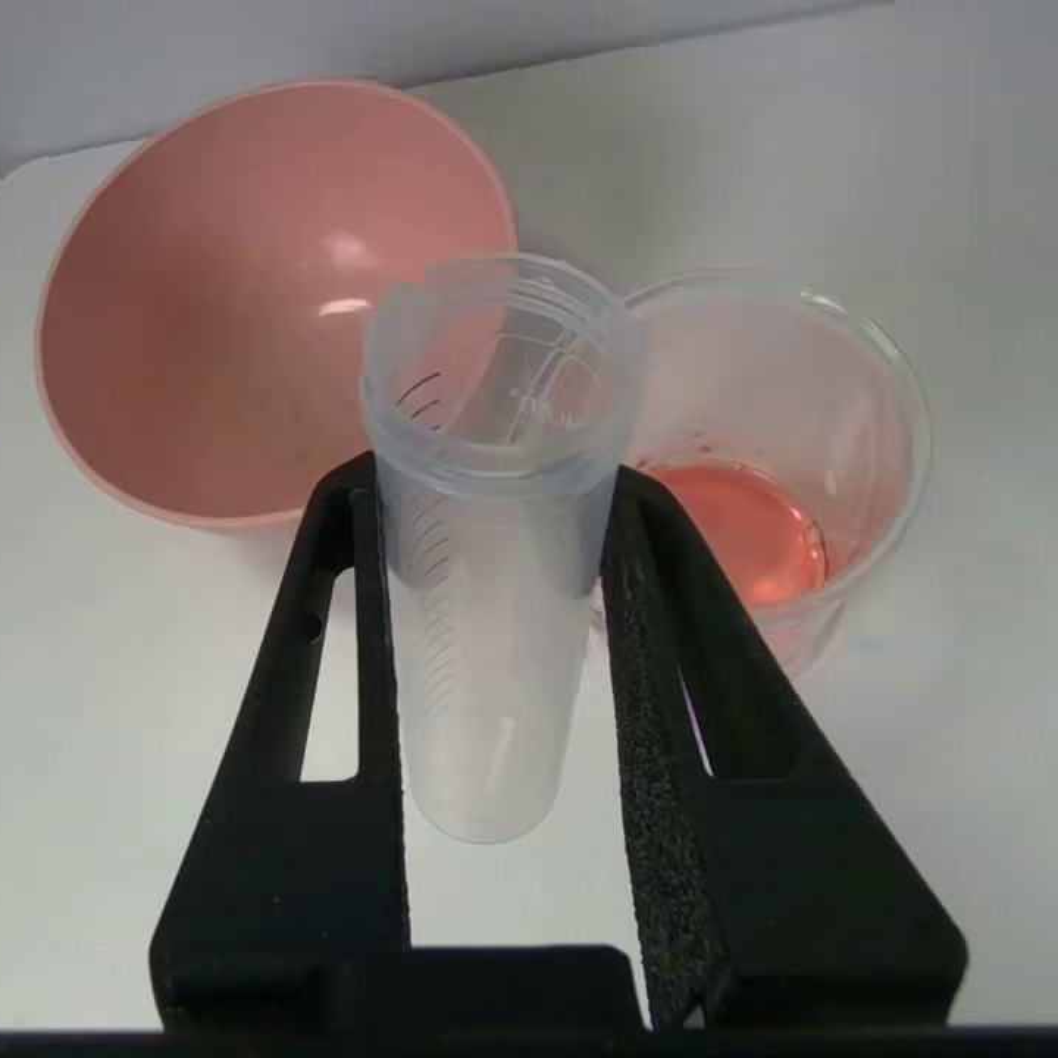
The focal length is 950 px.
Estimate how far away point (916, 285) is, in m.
0.306
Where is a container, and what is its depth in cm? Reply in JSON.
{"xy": [473, 531], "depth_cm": 11.0}
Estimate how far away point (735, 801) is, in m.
0.076
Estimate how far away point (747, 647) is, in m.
0.092
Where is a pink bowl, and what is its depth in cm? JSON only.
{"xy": [316, 188], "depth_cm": 32.5}
